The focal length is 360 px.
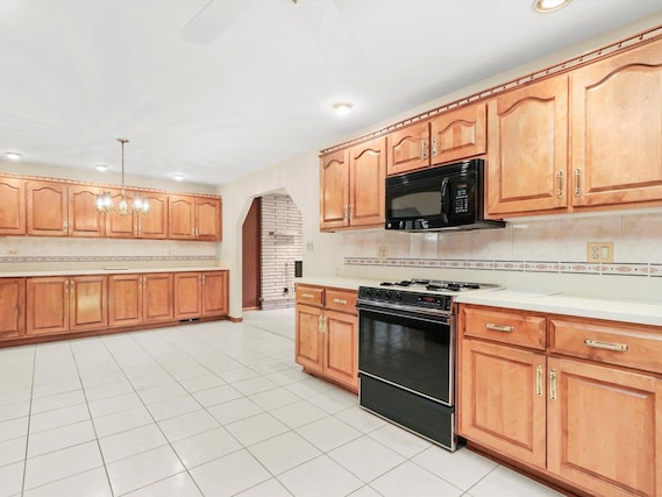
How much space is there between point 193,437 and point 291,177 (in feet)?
10.7

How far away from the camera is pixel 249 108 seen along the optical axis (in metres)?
3.21

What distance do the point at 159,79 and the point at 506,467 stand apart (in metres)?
3.44

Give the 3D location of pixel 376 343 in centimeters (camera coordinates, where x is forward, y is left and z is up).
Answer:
(274, -34, -72)

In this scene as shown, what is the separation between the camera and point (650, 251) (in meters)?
1.99

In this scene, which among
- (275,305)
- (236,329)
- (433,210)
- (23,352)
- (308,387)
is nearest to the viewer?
(433,210)

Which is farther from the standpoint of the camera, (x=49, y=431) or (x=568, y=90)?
(x=49, y=431)

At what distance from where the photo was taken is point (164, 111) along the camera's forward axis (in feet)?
10.6

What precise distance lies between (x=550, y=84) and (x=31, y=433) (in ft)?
13.0

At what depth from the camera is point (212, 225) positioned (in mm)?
6424

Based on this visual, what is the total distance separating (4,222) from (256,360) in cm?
381

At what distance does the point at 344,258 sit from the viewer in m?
3.95

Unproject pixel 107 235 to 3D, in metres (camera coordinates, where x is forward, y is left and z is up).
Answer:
(5.39, 3.39, 0.19)

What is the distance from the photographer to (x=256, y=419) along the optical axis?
2.64m

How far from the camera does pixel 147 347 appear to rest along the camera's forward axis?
4.58m

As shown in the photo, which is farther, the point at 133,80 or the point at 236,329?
the point at 236,329

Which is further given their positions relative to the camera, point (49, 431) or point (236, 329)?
point (236, 329)

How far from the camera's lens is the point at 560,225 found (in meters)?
2.32

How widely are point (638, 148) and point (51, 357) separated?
18.3 ft

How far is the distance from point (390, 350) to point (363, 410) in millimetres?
592

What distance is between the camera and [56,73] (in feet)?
8.32

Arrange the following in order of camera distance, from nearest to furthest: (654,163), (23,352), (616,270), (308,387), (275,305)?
(654,163), (616,270), (308,387), (23,352), (275,305)

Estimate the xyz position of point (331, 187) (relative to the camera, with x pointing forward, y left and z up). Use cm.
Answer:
(356, 0, 60)
